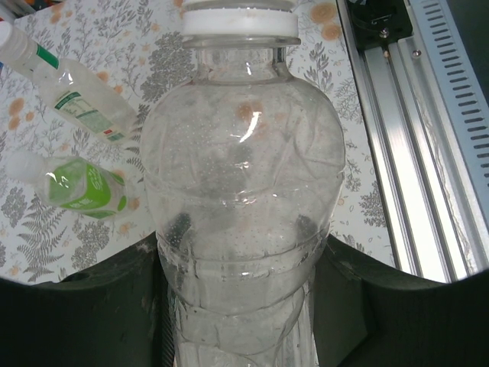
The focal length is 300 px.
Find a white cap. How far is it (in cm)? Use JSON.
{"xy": [24, 167], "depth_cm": 30.4}
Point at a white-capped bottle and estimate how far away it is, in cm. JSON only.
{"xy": [66, 183], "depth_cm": 33.6}
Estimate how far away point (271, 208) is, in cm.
6.9
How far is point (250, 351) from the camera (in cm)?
8.5
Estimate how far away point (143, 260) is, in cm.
9.0
